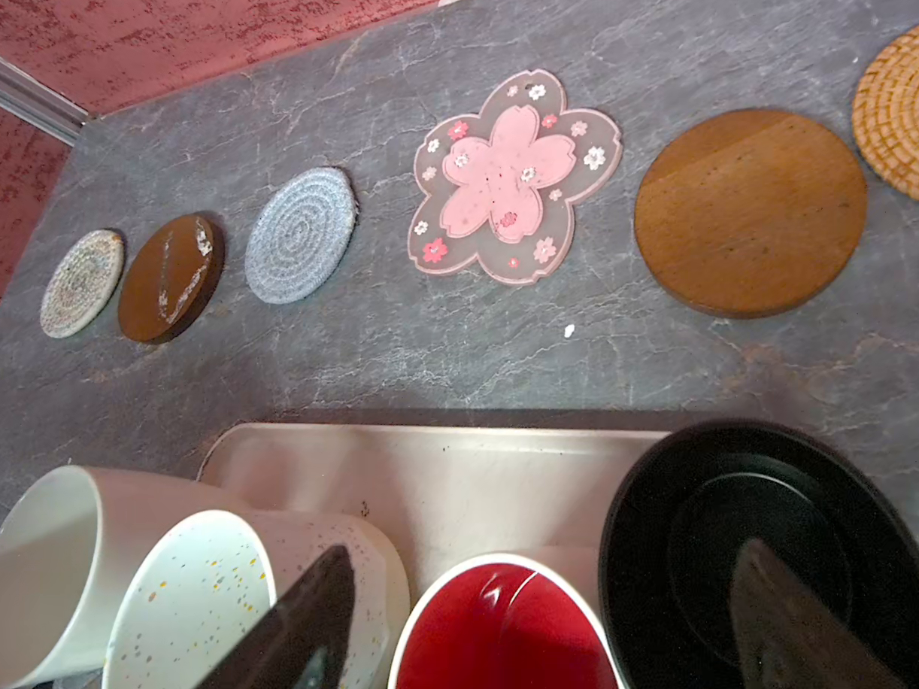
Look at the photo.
**If the speckled cup at <222, 566> is struck on the side facing away from the white cup at <76, 538>, which way does it get knocked from the camera's view, left or right?
A. left
B. right**
A. left

**If the items were numbered upward starting from the bottom of the picture, which of the wooden disc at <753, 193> or the white cup at <76, 538> gets the larger number?
A. the wooden disc
B. the white cup**
A. the wooden disc

**To measure how far the wooden disc is from the gripper, holding the tape's zero end at the gripper, which way would the tape run as seen from the camera, right or left?
A. left
B. right**
B. right

**Which side of the speckled cup at <222, 566>, left or right in the image, would need padding to protect it from a sideways knock against the wooden disc?
A. left
B. right**
B. right

